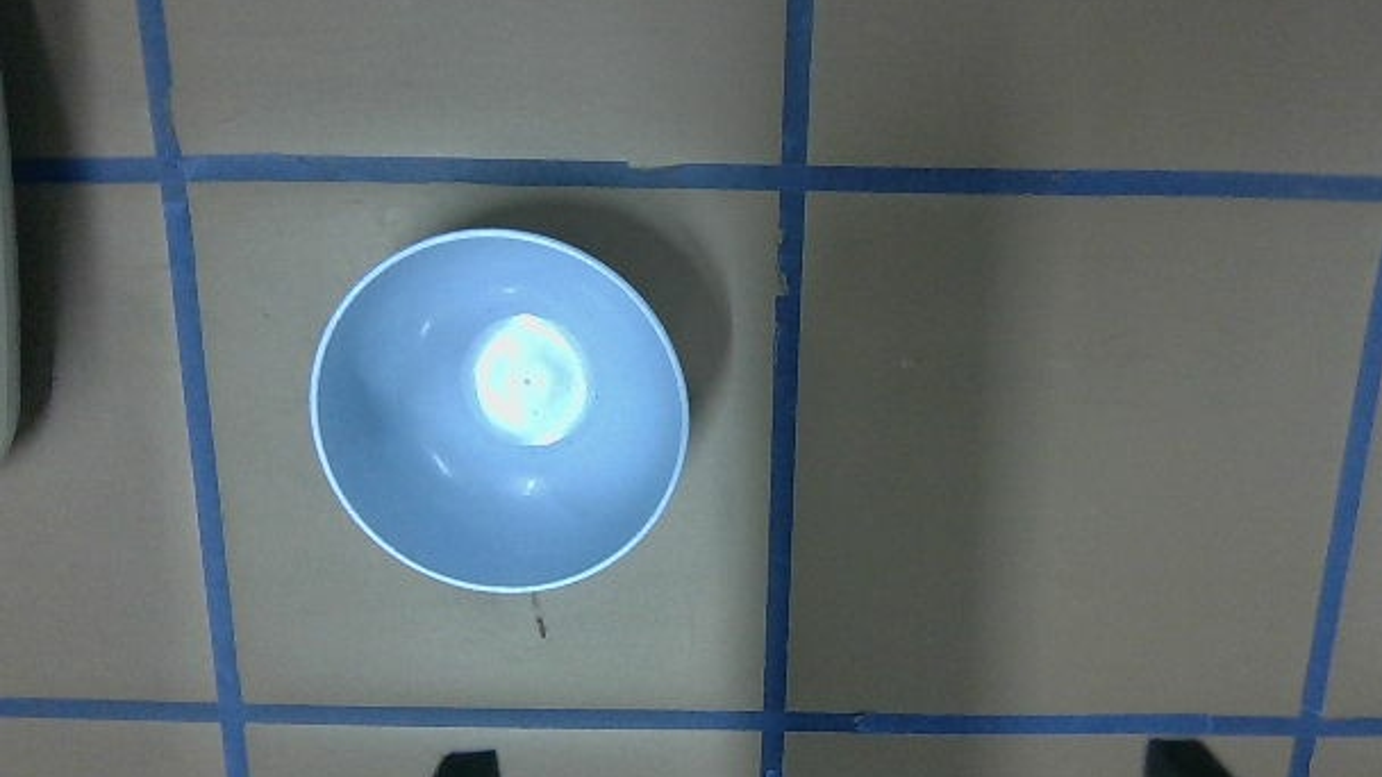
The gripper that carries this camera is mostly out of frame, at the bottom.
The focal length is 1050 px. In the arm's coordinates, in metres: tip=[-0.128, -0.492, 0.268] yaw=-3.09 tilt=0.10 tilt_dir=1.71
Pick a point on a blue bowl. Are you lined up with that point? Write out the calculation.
Blue bowl: at (496, 398)
Spot straight below the gripper: (761, 383)
Gap right in the picture ≈ -0.107 m
Gap up in the picture ≈ -0.002 m
Picture right, in the arm's axes = (cos(yaw), sin(yaw)) = (cos(-3.09), sin(-3.09)) = (-0.999, -0.052)
Picture up, in the arm's axes = (-sin(yaw), cos(yaw)) = (0.052, -0.999)
Move = gap right · picture right + gap up · picture up = -0.107 · (-0.999, -0.052) + (-0.002) · (0.052, -0.999) = (0.107, 0.008) m
Goal = tip + move = (-0.128, -0.492) + (0.107, 0.008) = (-0.021, -0.484) m
Distance to move = √(0.107² + 0.008²) = 0.107 m
Lined up (within 0.02 m)? 0.107 ≥ 0.02, so no
